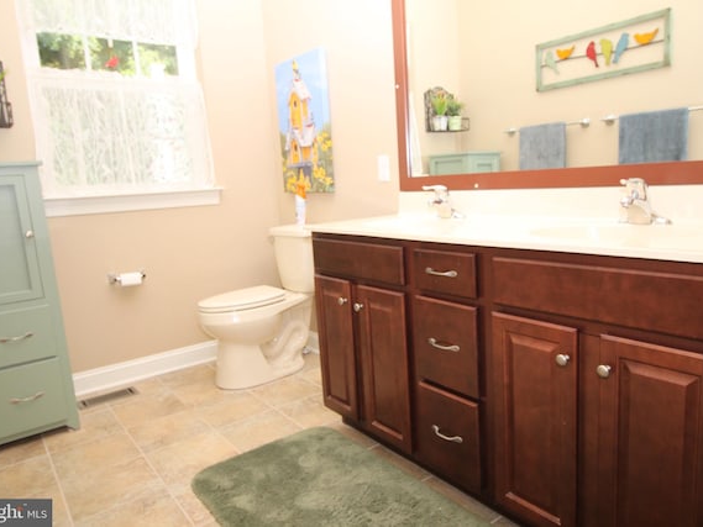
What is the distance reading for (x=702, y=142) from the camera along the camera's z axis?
4.73 feet

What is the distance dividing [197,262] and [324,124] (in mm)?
1100

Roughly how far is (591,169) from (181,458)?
1.84 meters

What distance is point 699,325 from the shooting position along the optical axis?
105 cm

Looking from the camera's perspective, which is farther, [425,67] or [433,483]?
[425,67]

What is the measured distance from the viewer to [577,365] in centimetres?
127

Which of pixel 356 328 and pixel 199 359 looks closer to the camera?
pixel 356 328

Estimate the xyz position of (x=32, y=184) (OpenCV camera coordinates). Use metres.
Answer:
(-1.28, -0.32, 2.18)

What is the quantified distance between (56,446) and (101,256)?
0.98 metres

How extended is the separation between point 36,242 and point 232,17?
1.72m

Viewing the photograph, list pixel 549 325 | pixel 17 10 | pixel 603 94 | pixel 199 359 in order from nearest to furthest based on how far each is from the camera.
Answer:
pixel 549 325 < pixel 603 94 < pixel 17 10 < pixel 199 359

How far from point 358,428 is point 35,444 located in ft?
4.54

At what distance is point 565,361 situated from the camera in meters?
1.28

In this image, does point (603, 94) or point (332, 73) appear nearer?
point (603, 94)

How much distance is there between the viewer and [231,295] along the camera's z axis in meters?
2.78

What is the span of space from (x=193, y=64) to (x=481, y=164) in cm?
184

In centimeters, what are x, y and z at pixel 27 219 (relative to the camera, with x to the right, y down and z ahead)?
(-130, -18, 219)

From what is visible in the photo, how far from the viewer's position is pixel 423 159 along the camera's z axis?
230 cm

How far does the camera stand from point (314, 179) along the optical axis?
9.74ft

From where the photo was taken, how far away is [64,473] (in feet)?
6.77

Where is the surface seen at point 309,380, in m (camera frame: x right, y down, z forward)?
(-0.22, 0.62, 2.83)

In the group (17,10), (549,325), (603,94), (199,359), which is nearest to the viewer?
(549,325)

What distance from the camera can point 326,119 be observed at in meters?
2.80
